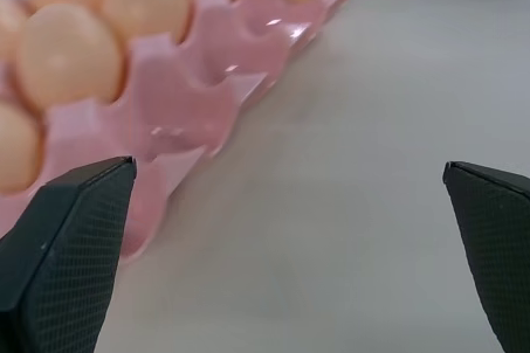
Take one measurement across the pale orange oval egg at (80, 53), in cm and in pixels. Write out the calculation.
Physical size ≈ 3.4 cm
Edges: (16, 60), (118, 49)
Size in pixels = sqrt((118 - 16)^2 + (60 - 49)^2) = 103 px
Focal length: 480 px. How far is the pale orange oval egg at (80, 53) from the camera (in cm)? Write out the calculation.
Depth = focal length * physical size / size in pixels = 480 * 3.4 / 103 = 15.8 cm
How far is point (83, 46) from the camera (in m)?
0.160
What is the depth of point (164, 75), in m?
0.177
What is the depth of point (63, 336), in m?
0.066
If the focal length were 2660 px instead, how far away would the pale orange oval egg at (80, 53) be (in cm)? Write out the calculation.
Depth = focal length * physical size / size in pixels = 2660 * 3.4 / 103 = 87.8 cm
